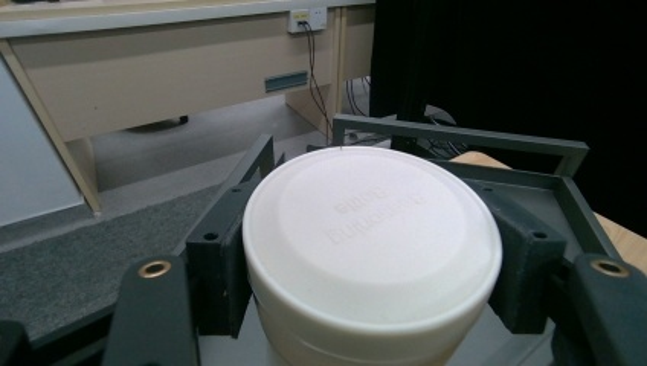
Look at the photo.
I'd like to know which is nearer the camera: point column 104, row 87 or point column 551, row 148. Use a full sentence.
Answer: Between point column 551, row 148 and point column 104, row 87, the nearer to the camera turns out to be point column 551, row 148.
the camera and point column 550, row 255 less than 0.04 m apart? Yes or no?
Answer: No
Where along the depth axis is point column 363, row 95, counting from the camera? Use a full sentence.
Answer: From where the picture was taken, point column 363, row 95 is about 2.12 m away.
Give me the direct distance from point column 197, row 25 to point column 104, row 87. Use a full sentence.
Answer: In the real scene, point column 197, row 25 and point column 104, row 87 are separated by 0.45 m, point to point.
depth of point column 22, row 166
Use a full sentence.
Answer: Along the camera's viewing axis, point column 22, row 166 is 1.30 m out.
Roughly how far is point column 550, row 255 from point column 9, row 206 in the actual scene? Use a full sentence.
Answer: The Euclidean distance from point column 550, row 255 to point column 9, row 206 measures 1.85 m.
